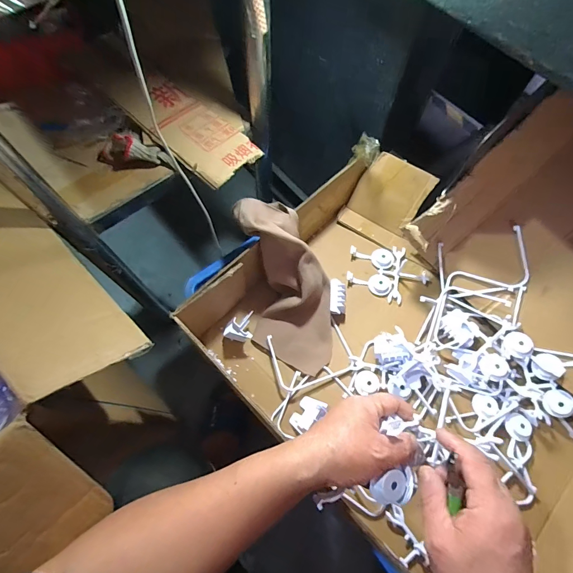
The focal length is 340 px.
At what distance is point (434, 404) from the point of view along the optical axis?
0.556 metres

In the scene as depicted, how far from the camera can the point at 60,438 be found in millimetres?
352

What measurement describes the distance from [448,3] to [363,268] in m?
0.404

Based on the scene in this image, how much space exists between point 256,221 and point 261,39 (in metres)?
0.242

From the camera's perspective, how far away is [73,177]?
1.769ft

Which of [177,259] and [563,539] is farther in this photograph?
[177,259]

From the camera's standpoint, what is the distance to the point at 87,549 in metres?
0.271

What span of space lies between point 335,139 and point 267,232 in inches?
12.69

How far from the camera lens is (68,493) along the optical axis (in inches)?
12.04

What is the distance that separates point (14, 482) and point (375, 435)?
317 millimetres

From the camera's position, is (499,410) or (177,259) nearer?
(499,410)

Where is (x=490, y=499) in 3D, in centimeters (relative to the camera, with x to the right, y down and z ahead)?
(16.1, 16.8, 26.7)

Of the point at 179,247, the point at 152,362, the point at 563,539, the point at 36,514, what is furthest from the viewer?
the point at 179,247

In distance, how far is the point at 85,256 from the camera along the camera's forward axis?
0.516m

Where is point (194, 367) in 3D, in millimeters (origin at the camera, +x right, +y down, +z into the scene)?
(-248, 216, 905)

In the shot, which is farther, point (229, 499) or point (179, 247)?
point (179, 247)

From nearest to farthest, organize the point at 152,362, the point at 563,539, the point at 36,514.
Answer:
the point at 36,514 < the point at 563,539 < the point at 152,362

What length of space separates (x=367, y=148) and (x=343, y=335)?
0.321 meters

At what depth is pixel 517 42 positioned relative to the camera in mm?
302

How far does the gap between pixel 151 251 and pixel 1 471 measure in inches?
28.05

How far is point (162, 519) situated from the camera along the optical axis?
11.22 inches

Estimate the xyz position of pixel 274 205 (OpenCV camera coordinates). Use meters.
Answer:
(-0.020, -0.136, 0.566)

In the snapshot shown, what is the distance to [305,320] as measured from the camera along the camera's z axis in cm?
60.6
